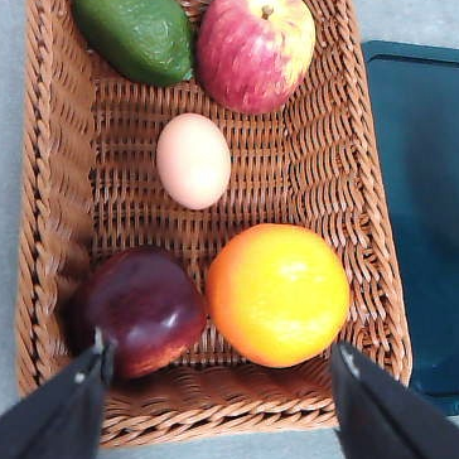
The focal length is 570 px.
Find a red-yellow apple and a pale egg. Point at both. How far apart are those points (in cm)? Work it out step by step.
Red-yellow apple: pixel (255, 43), depth ≈ 32.2 cm
Pale egg: pixel (194, 162), depth ≈ 32.2 cm
Difference in the image plane ≈ 7.5 cm
Depth difference = 32.2 - 32.2 = 0.0 cm
Distance = √(difference in the image plane² + depth difference²) = √(7.5² + 0.0²) = 7.5 cm
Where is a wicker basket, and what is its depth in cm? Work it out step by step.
Pixel: (53, 148)
Opposite edges: (24, 158), (375, 146)
Size in the image = √((375 - 24)² + (158 - 146)²) = 351 px
True size ≈ 19.7 cm
Depth = focal length · true size / size in the image = 570 · 19.7 / 351 = 32.0 cm
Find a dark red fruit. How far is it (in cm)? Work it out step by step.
Pixel: (141, 308)
Opposite edges: (96, 268), (168, 364)
Size in the image = √((168 - 96)² + (364 - 268)²) = 120 px
True size ≈ 5.9 cm
Depth = focal length · true size / size in the image = 570 · 5.9 / 120 = 28.0 cm
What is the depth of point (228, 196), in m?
0.368
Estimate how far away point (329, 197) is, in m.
0.354
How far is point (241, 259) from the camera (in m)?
0.299
